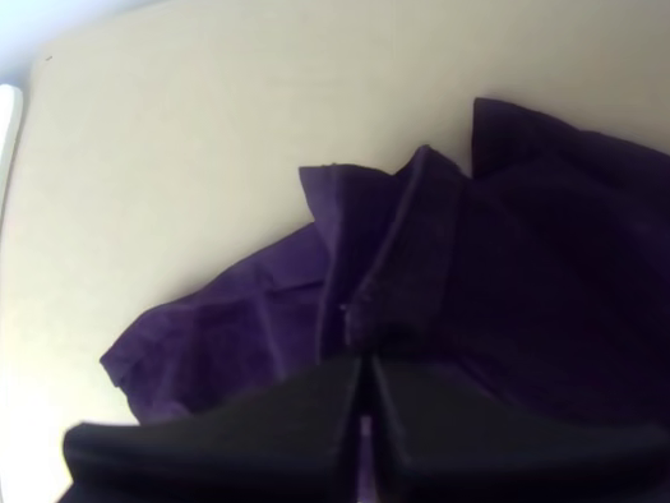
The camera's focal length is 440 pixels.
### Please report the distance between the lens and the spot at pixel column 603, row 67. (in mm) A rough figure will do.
295

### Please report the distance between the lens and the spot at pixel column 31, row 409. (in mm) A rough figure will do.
268

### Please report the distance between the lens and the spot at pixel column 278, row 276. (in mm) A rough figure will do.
265

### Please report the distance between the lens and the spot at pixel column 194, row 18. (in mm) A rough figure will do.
350

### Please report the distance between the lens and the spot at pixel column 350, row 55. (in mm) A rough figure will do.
317

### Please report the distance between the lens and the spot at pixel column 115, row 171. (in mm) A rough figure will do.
312

